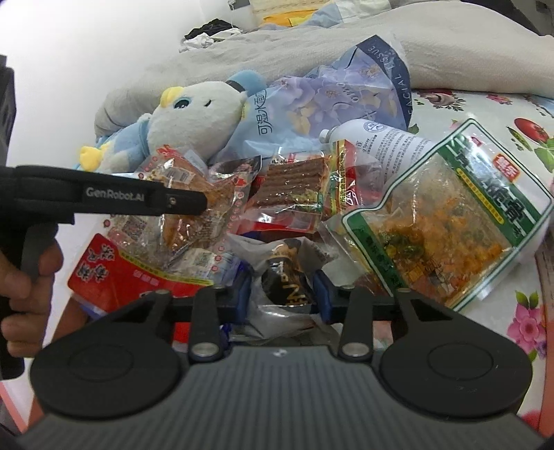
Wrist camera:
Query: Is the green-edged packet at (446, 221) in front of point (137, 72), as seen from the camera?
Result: Yep.
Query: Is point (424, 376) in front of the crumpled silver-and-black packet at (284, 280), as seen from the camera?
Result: Yep.
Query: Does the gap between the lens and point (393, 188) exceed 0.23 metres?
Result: Nope.
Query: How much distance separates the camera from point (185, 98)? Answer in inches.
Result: 10.1 inches.
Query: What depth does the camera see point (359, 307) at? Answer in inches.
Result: 3.1 inches.
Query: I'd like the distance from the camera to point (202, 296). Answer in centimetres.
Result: 8.5 centimetres.
